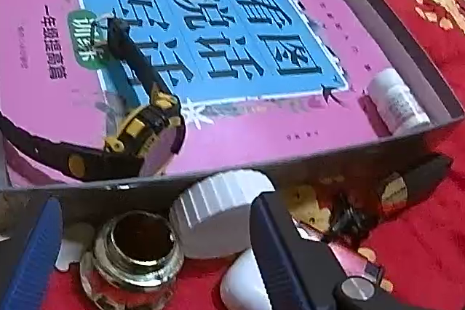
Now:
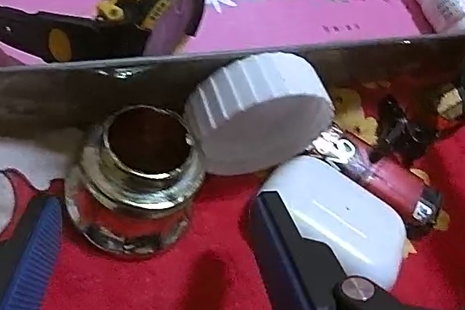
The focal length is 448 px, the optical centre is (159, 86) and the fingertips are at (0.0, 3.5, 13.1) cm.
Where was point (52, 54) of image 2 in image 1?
[70, 171]
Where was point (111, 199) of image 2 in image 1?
[115, 278]
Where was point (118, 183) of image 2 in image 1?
[121, 267]
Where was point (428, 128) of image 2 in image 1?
[374, 214]
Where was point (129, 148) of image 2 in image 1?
[128, 241]
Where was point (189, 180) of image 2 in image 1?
[172, 265]
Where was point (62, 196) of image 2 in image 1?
[77, 275]
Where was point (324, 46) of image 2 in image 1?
[282, 159]
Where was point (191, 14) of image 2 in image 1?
[175, 139]
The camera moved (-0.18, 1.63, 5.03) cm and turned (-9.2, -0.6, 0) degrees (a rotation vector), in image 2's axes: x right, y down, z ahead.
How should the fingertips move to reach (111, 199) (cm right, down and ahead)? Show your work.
In image 1: (115, 278)
Lens distortion: too large to triangulate
Depth ≈ 11.7 cm
Right of the camera = (x − centre x) × depth / focal length = (111 − 159) × 11.7 / 448 = -1.3 cm
Down from the camera = (y − centre y) × depth / focal length = (199 − 86) × 11.7 / 448 = 3.0 cm
Offset = (right, down, depth) − fingertips = (-1.3, 3.0, 11.7) − (0.0, 3.5, 13.1) = (-1.3, -0.5, -1.4) cm
Between the fingers? yes
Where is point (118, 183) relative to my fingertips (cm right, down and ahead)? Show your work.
In image 1: (121, 267)
Lens distortion: too large to triangulate
Depth ≈ 11.7 cm
Right of the camera = (x − centre x) × depth / focal length = (118 − 159) × 11.7 / 448 = -1.1 cm
Down from the camera = (y − centre y) × depth / focal length = (183 − 86) × 11.7 / 448 = 2.5 cm
Offset = (right, down, depth) − fingertips = (-1.1, 2.5, 11.7) − (0.0, 3.5, 13.1) = (-1.1, -1.0, -1.4) cm
Between the fingers? maybe
